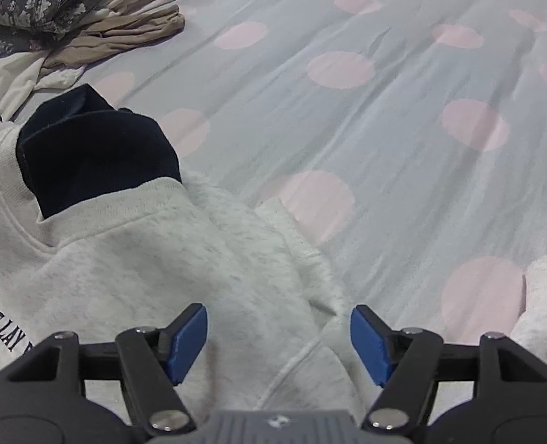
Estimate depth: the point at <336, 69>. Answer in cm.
34 cm
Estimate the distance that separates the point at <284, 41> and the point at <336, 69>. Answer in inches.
3 in
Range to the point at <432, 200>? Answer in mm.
239 mm
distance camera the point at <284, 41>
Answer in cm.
38 cm
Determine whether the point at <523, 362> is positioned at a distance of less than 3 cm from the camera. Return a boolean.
False
